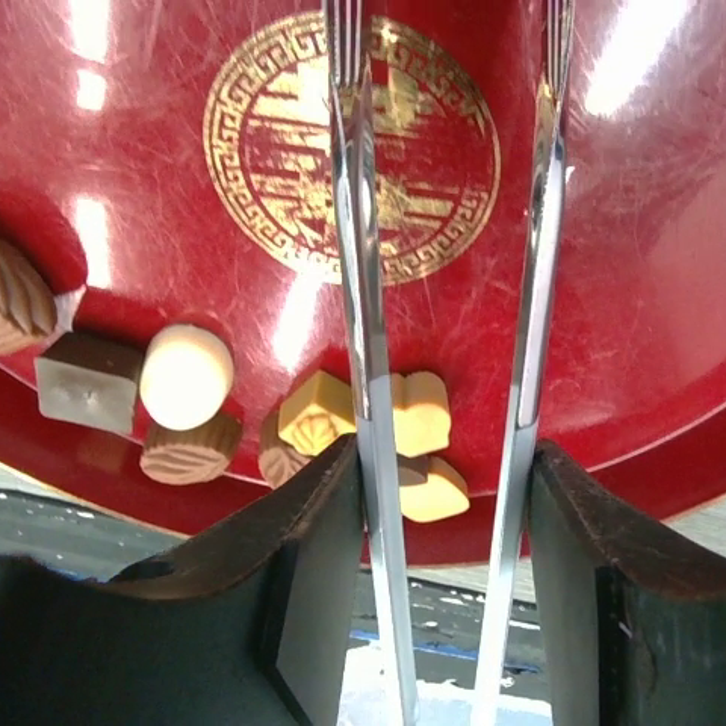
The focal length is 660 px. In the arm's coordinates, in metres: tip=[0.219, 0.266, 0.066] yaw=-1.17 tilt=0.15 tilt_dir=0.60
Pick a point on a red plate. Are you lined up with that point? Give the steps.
Red plate: pixel (105, 124)
Going straight down, the gripper lands at: (450, 310)
Offset right in the picture ≈ -0.080 m
Offset up in the picture ≈ 0.055 m
Picture right, in the arm's axes = (cos(yaw), sin(yaw)) = (cos(-1.17), sin(-1.17)) = (0.390, -0.921)
Picture up, in the arm's axes = (-sin(yaw), cos(yaw)) = (0.921, 0.390)
Move = offset right × picture right + offset up × picture up = -0.080 × (0.390, -0.921) + 0.055 × (0.921, 0.390) = (0.019, 0.095) m
Goal = tip + move = (0.219, 0.266) + (0.019, 0.095) = (0.238, 0.361) m
Length of the move = √(0.019² + 0.095²) = 0.097 m
Lined up (within 0.02 m)? 0.097 ≥ 0.02, so no
